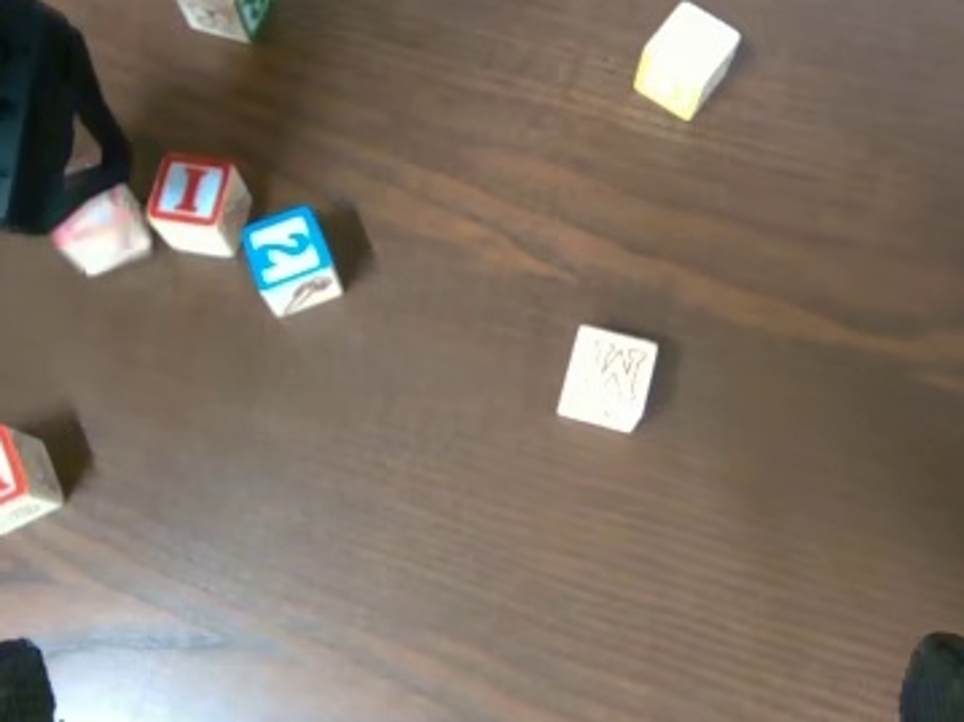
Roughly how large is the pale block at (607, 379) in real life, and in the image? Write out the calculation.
Actual size ≈ 3.4 cm
Opposite edges: (597, 422), (619, 334)
Size in pixels = √((619 - 597)² + (422 - 334)²) = 91 px
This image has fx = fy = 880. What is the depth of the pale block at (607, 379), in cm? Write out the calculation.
Depth = focal length · actual size / size in pixels = 880 · 3.4 / 91 = 32.9 cm
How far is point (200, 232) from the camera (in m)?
0.352
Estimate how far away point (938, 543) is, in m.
0.333
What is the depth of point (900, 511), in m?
0.337
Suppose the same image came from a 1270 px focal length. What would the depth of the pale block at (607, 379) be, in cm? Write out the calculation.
Depth = focal length · actual size / size in pixels = 1270 · 3.4 / 91 = 47.5 cm
